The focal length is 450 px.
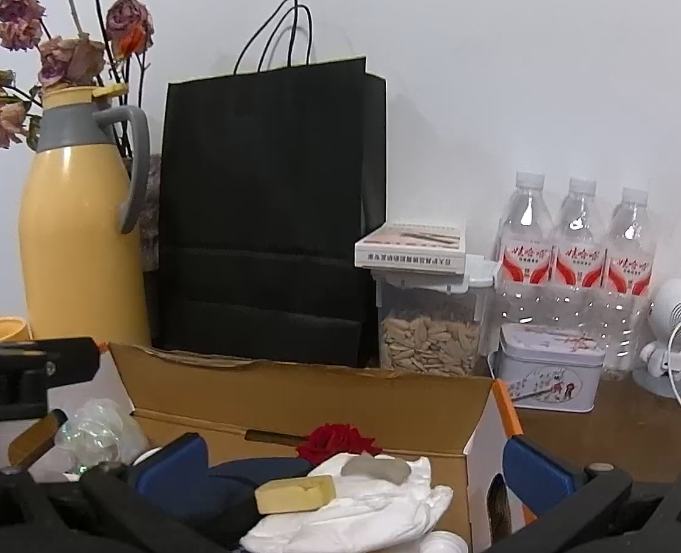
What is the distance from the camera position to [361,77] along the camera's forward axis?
40.0cm

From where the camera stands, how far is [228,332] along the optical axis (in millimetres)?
507

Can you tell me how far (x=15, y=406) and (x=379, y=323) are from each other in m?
0.364

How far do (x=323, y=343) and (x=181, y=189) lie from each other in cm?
24.3

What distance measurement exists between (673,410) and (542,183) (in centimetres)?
29.1

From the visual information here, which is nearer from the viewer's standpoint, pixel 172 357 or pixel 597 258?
pixel 172 357

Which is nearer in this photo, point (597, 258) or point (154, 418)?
point (154, 418)

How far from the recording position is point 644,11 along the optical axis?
398 millimetres

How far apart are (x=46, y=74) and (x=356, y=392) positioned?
19.07 inches

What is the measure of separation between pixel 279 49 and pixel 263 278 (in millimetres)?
307

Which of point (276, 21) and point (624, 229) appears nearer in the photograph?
point (624, 229)

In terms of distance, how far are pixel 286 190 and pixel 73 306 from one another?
24.6 cm

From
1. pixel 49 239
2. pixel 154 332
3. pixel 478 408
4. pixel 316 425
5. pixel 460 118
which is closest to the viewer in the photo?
pixel 478 408

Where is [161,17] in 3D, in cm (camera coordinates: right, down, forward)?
(-27.2, -40.3, 57.4)

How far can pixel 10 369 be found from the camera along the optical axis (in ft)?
0.373

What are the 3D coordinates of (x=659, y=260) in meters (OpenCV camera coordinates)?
(0.389, -0.031, 0.457)

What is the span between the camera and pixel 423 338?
426 millimetres

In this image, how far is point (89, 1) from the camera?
0.596 meters

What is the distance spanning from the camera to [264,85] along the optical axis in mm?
450

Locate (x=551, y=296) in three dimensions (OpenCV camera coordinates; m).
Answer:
(0.232, 0.018, 0.462)

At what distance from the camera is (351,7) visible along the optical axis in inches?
19.86

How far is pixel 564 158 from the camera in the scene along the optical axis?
1.552ft

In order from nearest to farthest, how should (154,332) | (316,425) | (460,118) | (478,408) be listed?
(478,408), (316,425), (460,118), (154,332)
